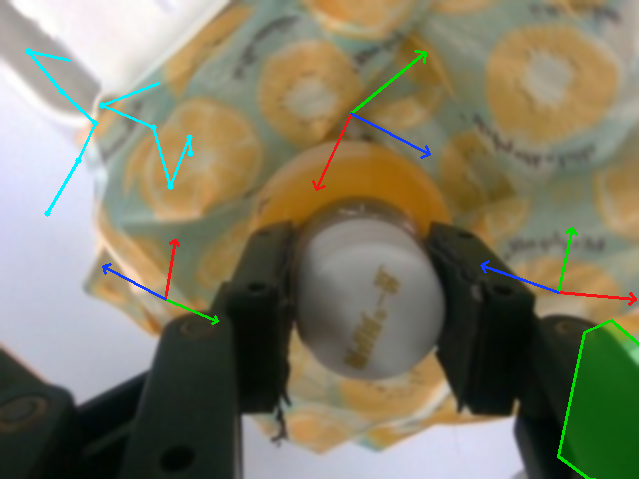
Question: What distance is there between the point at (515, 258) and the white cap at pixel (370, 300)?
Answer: roughly 11.7 cm

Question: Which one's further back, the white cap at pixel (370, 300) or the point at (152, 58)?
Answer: the point at (152, 58)

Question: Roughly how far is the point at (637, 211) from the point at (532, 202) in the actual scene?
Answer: roughly 3.5 cm

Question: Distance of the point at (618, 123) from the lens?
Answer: roughly 16.0 cm

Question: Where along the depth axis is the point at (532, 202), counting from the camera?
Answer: roughly 17.3 cm

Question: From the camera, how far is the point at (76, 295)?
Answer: roughly 25.5 cm

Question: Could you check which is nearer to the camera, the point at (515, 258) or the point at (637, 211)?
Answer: the point at (637, 211)

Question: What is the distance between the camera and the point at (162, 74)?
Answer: roughly 18.5 cm

